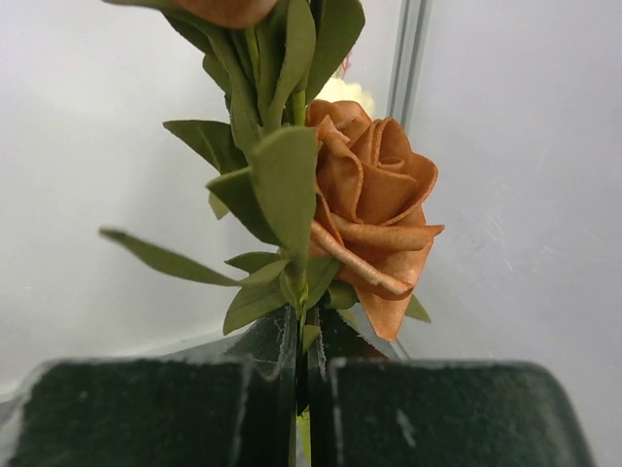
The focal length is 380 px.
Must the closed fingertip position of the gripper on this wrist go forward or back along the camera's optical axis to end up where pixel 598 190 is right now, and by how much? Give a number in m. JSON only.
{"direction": "forward", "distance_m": 0.206}

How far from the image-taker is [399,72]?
57.3cm

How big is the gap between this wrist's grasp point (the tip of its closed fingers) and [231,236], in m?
0.51

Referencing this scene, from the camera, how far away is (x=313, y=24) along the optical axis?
9.5cm

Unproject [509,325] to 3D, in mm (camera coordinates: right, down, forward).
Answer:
(262, 119, 492)

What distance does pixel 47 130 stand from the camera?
453mm

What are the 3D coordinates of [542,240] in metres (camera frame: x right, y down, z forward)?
(0.261, 0.007, 0.421)

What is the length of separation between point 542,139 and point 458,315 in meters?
0.30

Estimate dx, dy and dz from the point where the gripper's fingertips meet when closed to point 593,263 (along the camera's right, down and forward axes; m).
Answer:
(0.284, 0.008, 0.224)

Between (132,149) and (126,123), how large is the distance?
3.5 centimetres

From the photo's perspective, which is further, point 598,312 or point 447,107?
point 447,107

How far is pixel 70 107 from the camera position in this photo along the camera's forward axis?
17.71 inches

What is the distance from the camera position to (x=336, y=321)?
0.323 ft

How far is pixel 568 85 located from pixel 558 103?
0.060 feet

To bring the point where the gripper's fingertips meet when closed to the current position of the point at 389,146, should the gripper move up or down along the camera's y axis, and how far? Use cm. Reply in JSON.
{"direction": "up", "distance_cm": 4.8}

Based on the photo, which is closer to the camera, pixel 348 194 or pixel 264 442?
pixel 264 442

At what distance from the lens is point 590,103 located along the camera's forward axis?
349 mm

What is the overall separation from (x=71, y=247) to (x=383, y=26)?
551mm

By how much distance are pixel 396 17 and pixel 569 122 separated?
0.965 ft

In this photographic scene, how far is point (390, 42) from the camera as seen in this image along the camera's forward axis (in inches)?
22.08

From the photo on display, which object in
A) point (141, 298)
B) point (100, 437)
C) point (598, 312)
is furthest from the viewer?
point (141, 298)

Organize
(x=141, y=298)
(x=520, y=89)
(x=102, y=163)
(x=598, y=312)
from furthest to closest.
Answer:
1. (x=141, y=298)
2. (x=102, y=163)
3. (x=520, y=89)
4. (x=598, y=312)

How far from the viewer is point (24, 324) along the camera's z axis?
0.58 m

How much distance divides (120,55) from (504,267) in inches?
21.14

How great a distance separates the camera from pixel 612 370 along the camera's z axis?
37.7 centimetres

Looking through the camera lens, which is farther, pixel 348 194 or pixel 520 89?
pixel 520 89

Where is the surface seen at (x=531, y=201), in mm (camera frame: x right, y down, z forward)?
(250, -37, 425)
